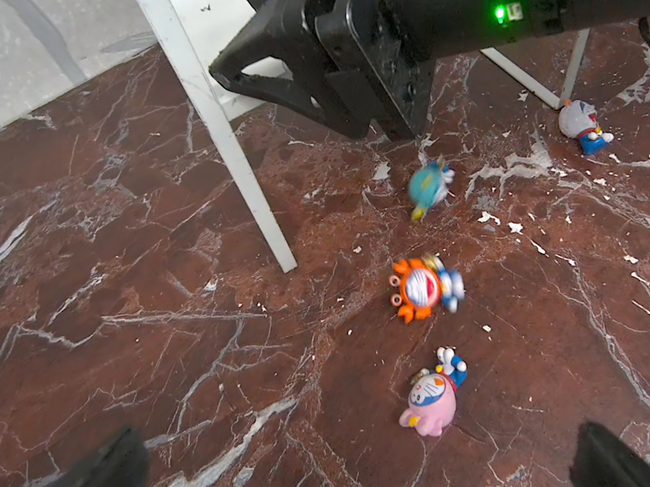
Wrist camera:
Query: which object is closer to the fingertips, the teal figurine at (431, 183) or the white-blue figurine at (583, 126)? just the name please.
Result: teal figurine
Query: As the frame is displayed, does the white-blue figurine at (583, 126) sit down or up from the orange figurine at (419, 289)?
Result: up
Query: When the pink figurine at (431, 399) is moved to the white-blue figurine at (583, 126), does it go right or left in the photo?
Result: right
